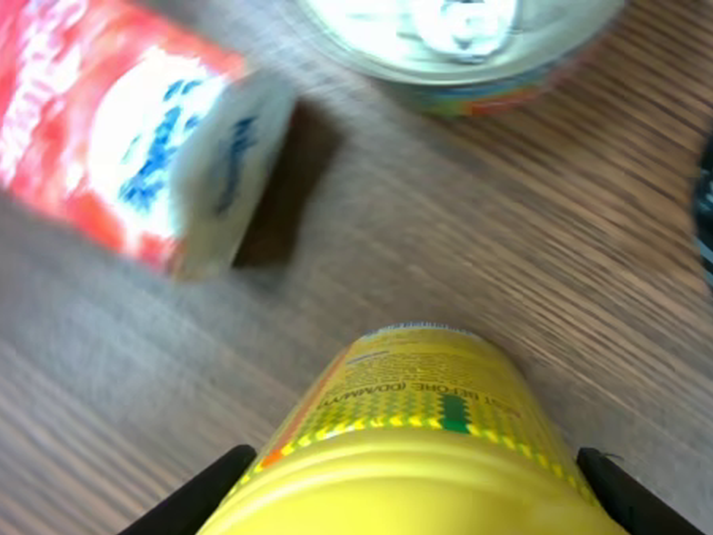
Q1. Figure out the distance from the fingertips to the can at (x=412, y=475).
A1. ~4.1 cm

